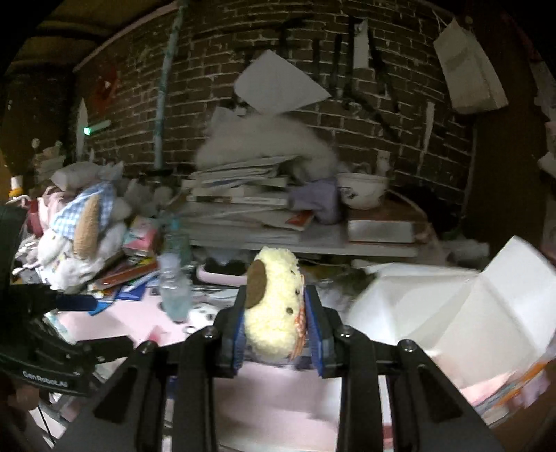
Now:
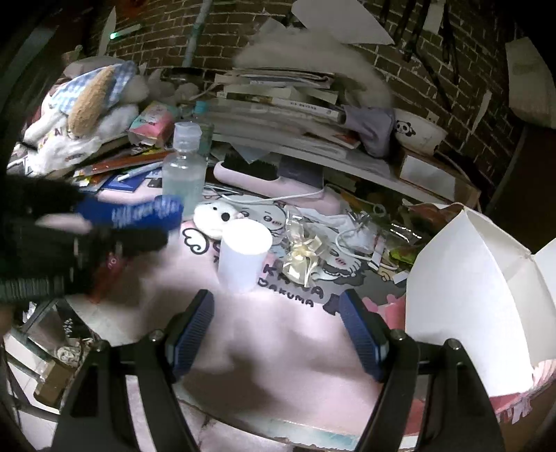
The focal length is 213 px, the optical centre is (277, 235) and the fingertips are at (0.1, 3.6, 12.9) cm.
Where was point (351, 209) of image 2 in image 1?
[315, 279]
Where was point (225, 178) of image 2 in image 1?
[207, 279]
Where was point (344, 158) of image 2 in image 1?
[297, 241]
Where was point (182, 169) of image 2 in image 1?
[173, 289]
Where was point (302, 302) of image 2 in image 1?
[278, 366]
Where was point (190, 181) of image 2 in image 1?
[181, 295]
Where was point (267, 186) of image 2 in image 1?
[241, 279]
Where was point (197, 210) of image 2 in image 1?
[190, 314]
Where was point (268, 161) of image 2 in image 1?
[239, 257]
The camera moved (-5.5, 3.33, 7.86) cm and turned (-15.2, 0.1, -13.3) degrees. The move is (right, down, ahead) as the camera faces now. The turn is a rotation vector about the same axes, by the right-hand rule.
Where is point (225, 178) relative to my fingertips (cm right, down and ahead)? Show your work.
Match in image 1: (207, 279)
Lens distortion: too large to triangulate
Depth ≈ 29.5 cm
Right of the camera ≈ -7.6 cm
Down from the camera ≈ -8.3 cm
Offset = (right, down, depth) - fingertips = (-7.6, -8.3, 29.5) - (0.1, 3.6, 12.9) = (-7.7, -11.9, 16.6) cm
Is that point where the fingertips would close? no
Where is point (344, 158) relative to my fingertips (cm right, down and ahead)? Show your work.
Match in image 1: (297, 241)
Lens distortion: too large to triangulate
Depth ≈ 28.9 cm
Right of the camera ≈ 9.9 cm
Down from the camera ≈ -11.4 cm
Offset = (right, down, depth) - fingertips = (9.9, -11.4, 28.9) - (0.1, 3.6, 12.9) = (9.8, -15.0, 16.0) cm
Is that point where the fingertips would close? no
